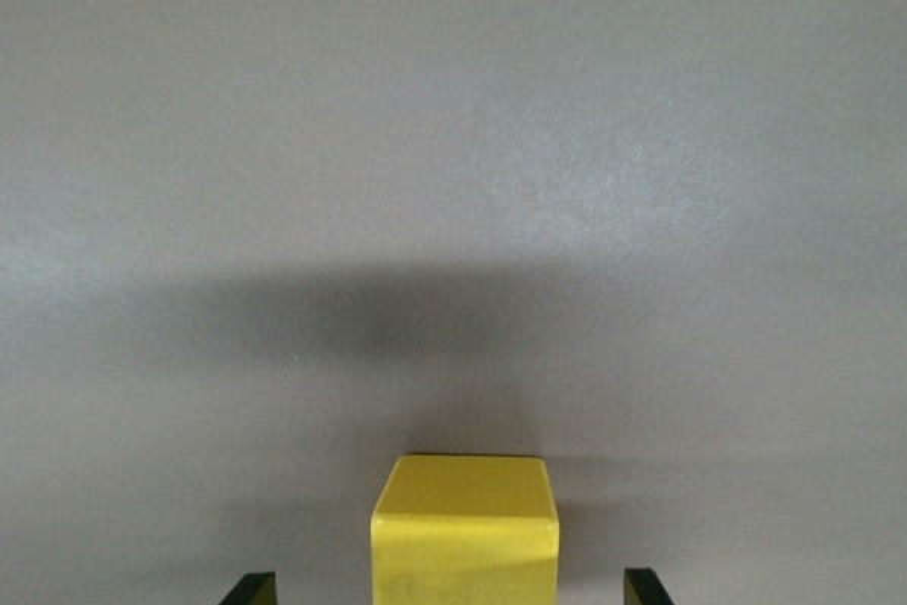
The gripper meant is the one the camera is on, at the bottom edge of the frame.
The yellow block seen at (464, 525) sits 17 millimeters from the gripper's fingertips.
